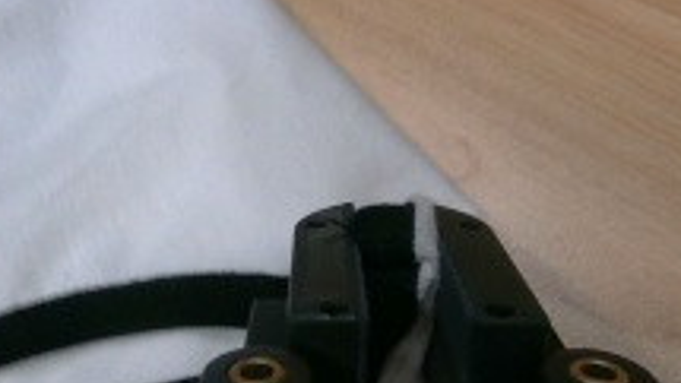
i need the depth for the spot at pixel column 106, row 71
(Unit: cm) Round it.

14 centimetres, roughly.

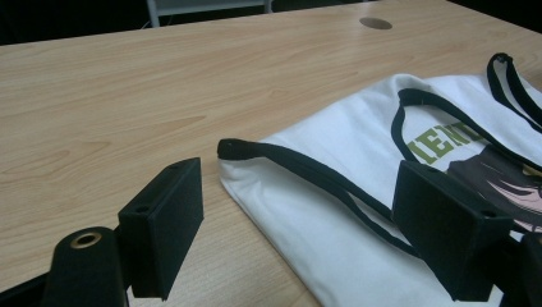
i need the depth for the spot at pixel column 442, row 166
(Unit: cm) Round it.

20 centimetres, roughly.

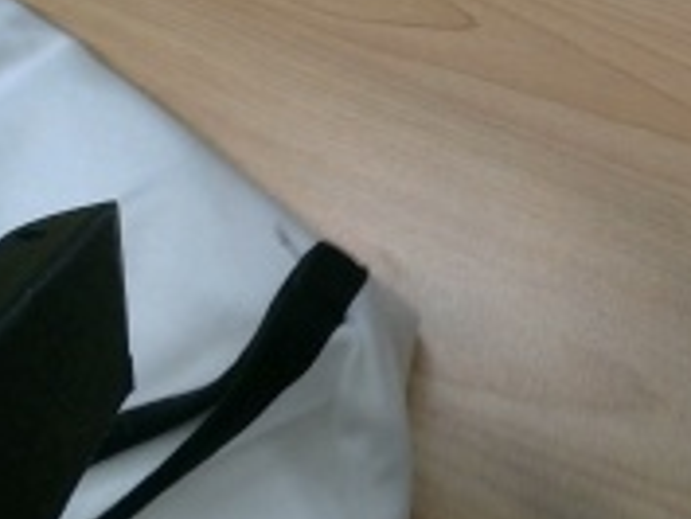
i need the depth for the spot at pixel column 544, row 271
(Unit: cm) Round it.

16 centimetres, roughly.

